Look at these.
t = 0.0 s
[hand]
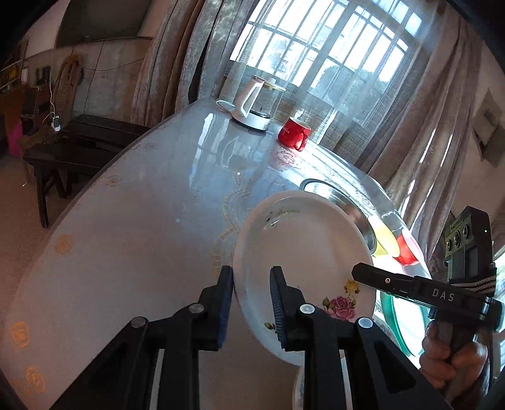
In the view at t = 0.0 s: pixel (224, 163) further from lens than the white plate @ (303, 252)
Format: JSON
{"value": true}
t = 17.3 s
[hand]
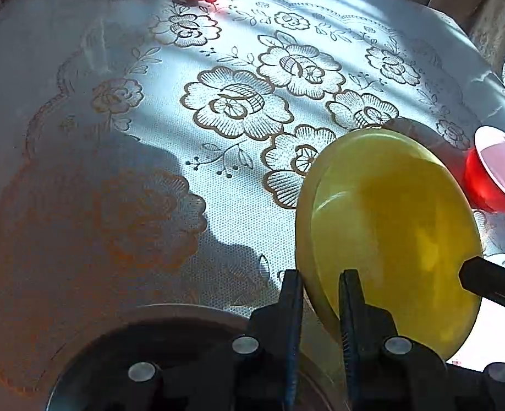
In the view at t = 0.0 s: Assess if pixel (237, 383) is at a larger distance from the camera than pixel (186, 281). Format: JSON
{"value": false}
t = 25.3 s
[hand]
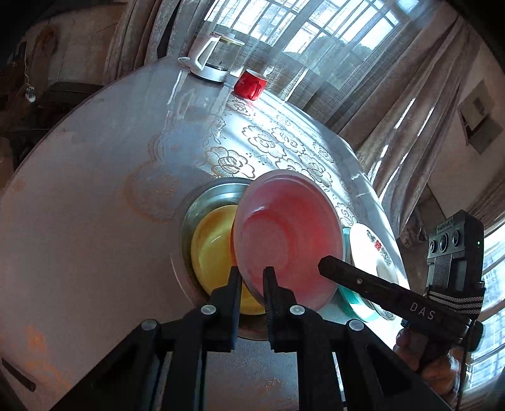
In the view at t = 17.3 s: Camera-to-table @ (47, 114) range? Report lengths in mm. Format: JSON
{"value_mm": 285}
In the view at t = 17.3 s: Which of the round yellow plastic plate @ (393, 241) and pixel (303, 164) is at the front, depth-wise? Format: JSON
{"value": "round yellow plastic plate @ (393, 241)"}
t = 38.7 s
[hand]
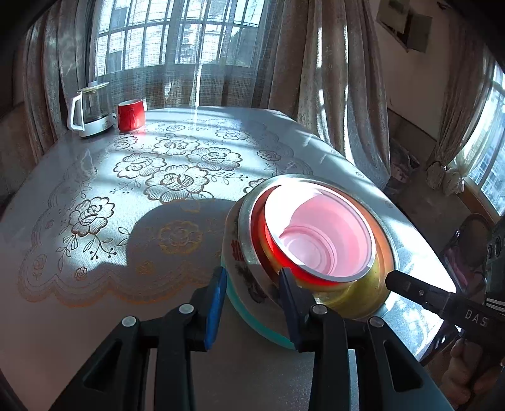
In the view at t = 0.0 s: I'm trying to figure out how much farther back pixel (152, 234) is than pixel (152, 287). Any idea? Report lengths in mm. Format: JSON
{"value_mm": 40}
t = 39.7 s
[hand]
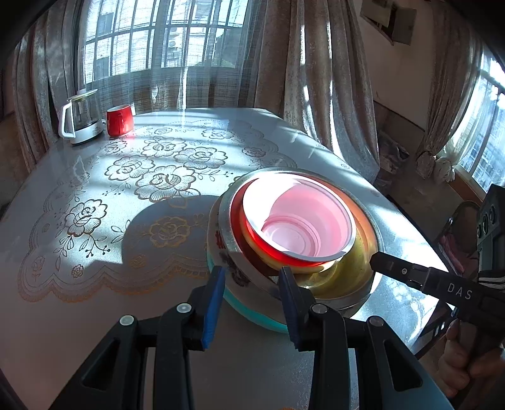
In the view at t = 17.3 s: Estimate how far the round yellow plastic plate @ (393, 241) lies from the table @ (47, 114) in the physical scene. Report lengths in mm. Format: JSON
{"value_mm": 326}
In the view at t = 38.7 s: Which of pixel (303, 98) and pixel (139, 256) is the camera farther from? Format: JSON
{"value": "pixel (303, 98)"}
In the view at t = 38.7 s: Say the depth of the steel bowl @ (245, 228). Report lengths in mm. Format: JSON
{"value_mm": 157}
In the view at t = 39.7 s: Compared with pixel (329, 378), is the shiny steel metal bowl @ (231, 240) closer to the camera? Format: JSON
{"value": false}
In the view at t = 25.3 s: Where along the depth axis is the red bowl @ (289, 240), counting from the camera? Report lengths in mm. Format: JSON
{"value_mm": 183}
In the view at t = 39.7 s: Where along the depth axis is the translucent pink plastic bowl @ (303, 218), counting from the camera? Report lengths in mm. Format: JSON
{"value_mm": 228}
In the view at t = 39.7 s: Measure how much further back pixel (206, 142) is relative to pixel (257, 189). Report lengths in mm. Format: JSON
{"value_mm": 254}
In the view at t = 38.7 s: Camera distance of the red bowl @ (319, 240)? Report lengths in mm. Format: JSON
{"value_mm": 212}
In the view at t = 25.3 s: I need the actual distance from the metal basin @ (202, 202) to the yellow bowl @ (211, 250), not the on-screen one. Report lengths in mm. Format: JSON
{"value_mm": 47}
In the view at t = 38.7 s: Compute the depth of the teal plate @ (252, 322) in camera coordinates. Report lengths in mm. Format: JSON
{"value_mm": 140}
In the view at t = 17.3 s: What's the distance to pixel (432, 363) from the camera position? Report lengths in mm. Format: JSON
{"value_mm": 65}
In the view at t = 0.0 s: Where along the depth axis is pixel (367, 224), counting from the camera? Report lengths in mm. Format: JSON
{"value_mm": 335}
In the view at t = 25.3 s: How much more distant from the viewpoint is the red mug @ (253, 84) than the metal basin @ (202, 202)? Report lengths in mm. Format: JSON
{"value_mm": 294}
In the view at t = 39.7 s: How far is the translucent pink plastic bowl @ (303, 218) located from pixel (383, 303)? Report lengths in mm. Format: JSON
{"value_mm": 168}
